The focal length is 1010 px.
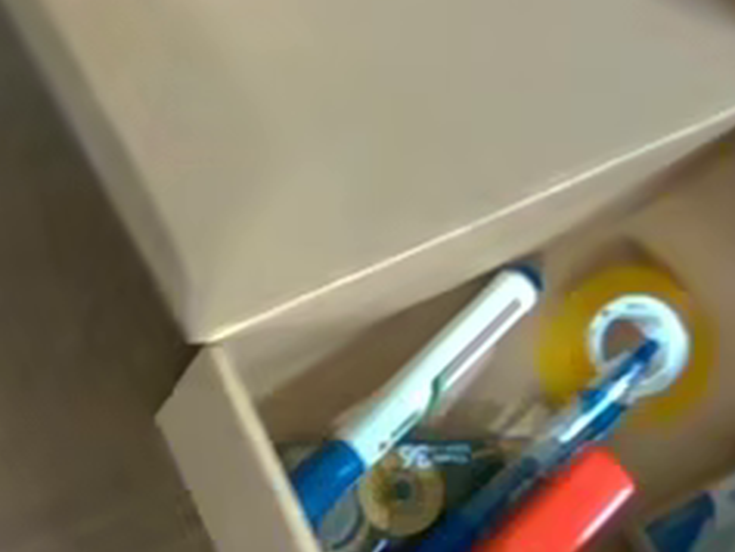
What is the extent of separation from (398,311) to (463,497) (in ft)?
0.22

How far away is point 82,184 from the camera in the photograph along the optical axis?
0.34m

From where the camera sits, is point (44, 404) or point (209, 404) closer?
point (209, 404)

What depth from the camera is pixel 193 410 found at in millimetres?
269

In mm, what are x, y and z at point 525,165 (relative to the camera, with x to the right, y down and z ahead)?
(39, -28, 278)

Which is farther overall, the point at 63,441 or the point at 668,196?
the point at 668,196

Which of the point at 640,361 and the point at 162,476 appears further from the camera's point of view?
the point at 640,361

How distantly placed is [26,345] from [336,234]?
0.12 m

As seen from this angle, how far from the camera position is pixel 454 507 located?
330 mm

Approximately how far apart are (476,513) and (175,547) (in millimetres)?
95

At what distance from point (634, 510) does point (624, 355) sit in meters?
0.05

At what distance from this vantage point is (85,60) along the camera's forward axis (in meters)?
0.26

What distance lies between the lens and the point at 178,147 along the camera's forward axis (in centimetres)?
25.2

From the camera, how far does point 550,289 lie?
0.37 metres

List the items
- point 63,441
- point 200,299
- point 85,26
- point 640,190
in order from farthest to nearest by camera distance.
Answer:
point 640,190 > point 63,441 > point 85,26 > point 200,299

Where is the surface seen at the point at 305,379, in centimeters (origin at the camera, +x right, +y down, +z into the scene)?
(-2.2, 3.5, 34.1)

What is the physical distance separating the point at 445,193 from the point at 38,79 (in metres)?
0.16

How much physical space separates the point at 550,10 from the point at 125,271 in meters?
0.15

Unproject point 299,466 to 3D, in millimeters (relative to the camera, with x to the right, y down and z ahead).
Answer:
(-21, 58, 306)

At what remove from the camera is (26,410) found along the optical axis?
31.0 cm

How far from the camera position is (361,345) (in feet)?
1.15

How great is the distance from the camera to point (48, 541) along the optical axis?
300 millimetres

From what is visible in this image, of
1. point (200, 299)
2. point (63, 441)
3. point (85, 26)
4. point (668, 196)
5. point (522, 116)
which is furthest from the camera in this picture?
point (668, 196)
